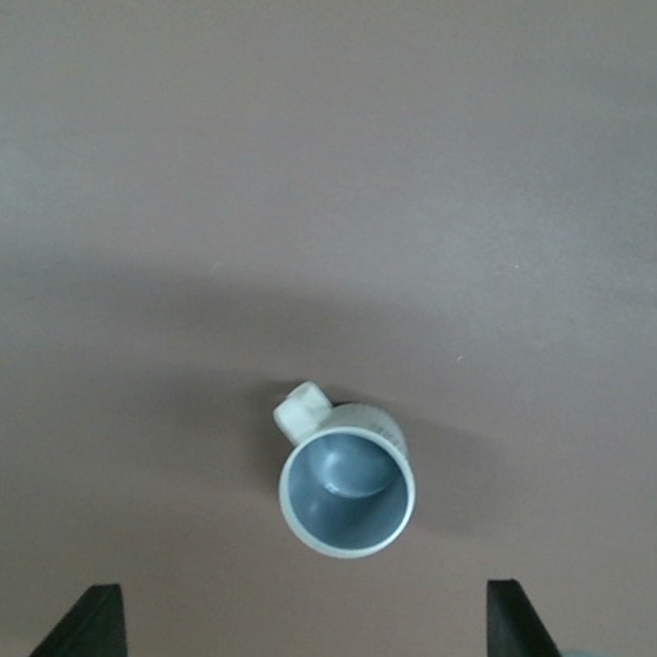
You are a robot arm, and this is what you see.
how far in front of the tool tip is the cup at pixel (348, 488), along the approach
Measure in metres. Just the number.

0.30

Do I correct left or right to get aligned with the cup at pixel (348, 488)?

right

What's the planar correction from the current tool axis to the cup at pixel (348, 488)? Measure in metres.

right: 0.01, down: 0.07

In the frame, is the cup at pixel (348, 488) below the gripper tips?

no

